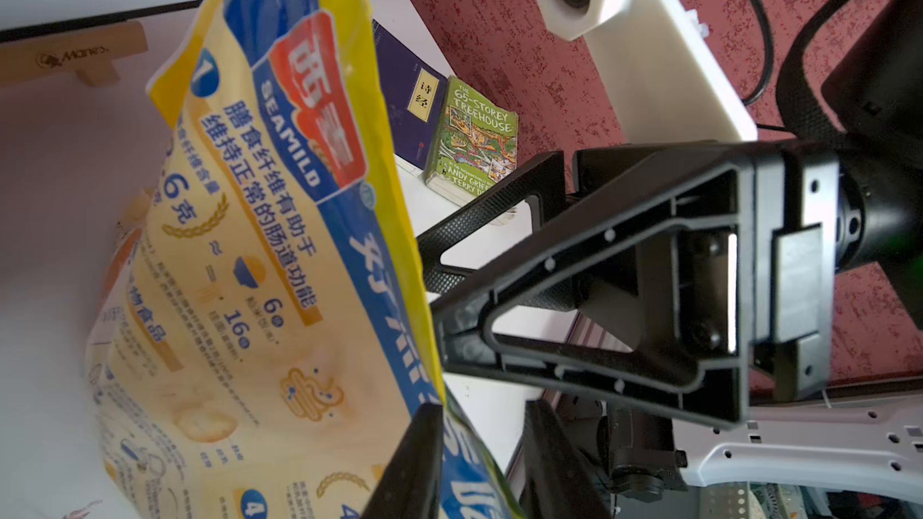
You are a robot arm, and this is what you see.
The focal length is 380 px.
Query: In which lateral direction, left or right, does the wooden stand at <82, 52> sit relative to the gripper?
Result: For alignment with the wooden stand at <82, 52>, the direction of travel is left.
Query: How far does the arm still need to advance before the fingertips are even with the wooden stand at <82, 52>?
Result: Along the gripper's pointing direction, the wooden stand at <82, 52> lies ahead of the fingertips by 19 centimeters.
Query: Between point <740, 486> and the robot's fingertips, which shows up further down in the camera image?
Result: In the camera image, point <740, 486> appears further down.
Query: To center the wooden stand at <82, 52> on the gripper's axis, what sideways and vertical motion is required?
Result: Aligning the claw with the wooden stand at <82, 52> in the gripper frame takes 25 centimeters left and 6 centimeters up.
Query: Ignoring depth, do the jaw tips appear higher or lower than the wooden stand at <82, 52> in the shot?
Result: The jaw tips are lower in the shot.
